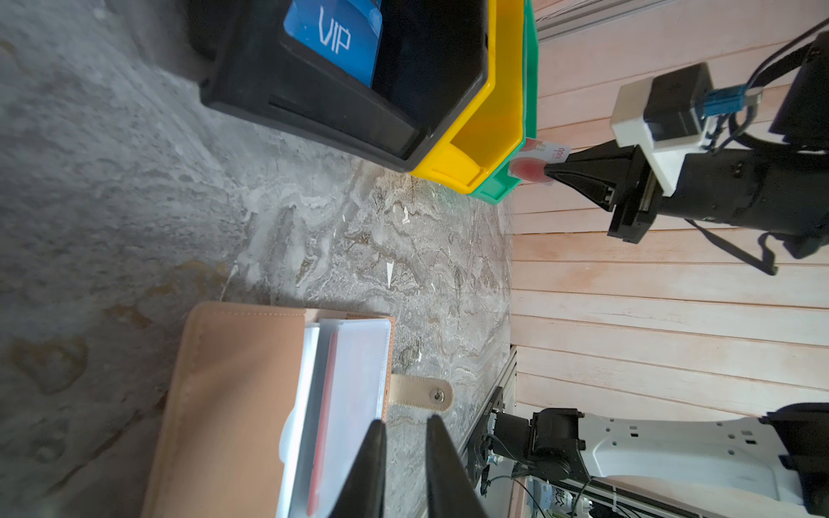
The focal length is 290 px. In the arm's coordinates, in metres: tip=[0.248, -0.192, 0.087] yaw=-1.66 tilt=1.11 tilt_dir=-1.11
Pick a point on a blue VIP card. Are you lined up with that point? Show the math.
Blue VIP card: at (334, 36)
Spot straight below the gripper: (282, 397)
Error right in the picture ≈ 0.023 m
Error up in the picture ≈ 0.158 m
Picture right, in the arm's axes = (cos(yaw), sin(yaw)) = (cos(-1.66), sin(-1.66)) = (-0.089, -0.996)
Picture up, in the arm's axes = (-sin(yaw), cos(yaw)) = (0.996, -0.089)
Move = error right * picture right + error up * picture up = 0.023 * (-0.089, -0.996) + 0.158 * (0.996, -0.089) = (0.155, -0.037) m
Target = tip + move = (0.248, -0.192) + (0.155, -0.037) = (0.403, -0.229) m
Length of the move = sqrt(0.155^2 + (-0.037)^2) = 0.159 m
Lined up (within 0.02 m)? 0.159 >= 0.02, so no
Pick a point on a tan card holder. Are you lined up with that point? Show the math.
Tan card holder: at (233, 404)
Spot straight below the gripper: (282, 397)
Error right in the picture ≈ -0.023 m
Error up in the picture ≈ 0.006 m, after correcting for the viewing angle (in raw pixels, the point is below the landing spot)
Picture right, in the arm's axes = (cos(yaw), sin(yaw)) = (cos(-1.66), sin(-1.66)) = (-0.089, -0.996)
Picture up, in the arm's axes = (-sin(yaw), cos(yaw)) = (0.996, -0.089)
Move = error right * picture right + error up * picture up = -0.023 * (-0.089, -0.996) + 0.006 * (0.996, -0.089) = (0.008, 0.022) m
Target = tip + move = (0.248, -0.192) + (0.008, 0.022) = (0.256, -0.170) m
Length of the move = sqrt(0.008^2 + 0.022^2) = 0.023 m
Lined up (within 0.02 m)? 0.023 >= 0.02, so no
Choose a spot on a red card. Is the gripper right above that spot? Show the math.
Red card: at (323, 426)
Spot straight below the gripper: (282, 397)
Error right in the picture ≈ 0.027 m
Error up in the picture ≈ -0.024 m
Picture right, in the arm's axes = (cos(yaw), sin(yaw)) = (cos(-1.66), sin(-1.66)) = (-0.089, -0.996)
Picture up, in the arm's axes = (-sin(yaw), cos(yaw)) = (0.996, -0.089)
Move = error right * picture right + error up * picture up = 0.027 * (-0.089, -0.996) + (-0.024) * (0.996, -0.089) = (-0.026, -0.025) m
Target = tip + move = (0.248, -0.192) + (-0.026, -0.025) = (0.222, -0.217) m
Length of the move = sqrt((-0.026)^2 + (-0.025)^2) = 0.036 m
Lined up (within 0.02 m)? 0.036 >= 0.02, so no
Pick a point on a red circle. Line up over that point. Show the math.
Red circle: at (533, 161)
Spot straight below the gripper: (282, 397)
Error right in the picture ≈ 0.267 m
Error up in the picture ≈ 0.165 m
Picture right, in the arm's axes = (cos(yaw), sin(yaw)) = (cos(-1.66), sin(-1.66)) = (-0.089, -0.996)
Picture up, in the arm's axes = (-sin(yaw), cos(yaw)) = (0.996, -0.089)
Move = error right * picture right + error up * picture up = 0.267 * (-0.089, -0.996) + 0.165 * (0.996, -0.089) = (0.141, -0.281) m
Target = tip + move = (0.248, -0.192) + (0.141, -0.281) = (0.389, -0.473) m
Length of the move = sqrt(0.141^2 + (-0.281)^2) = 0.314 m
Lined up to begin with (within 0.02 m)? 0.314 >= 0.02, so no
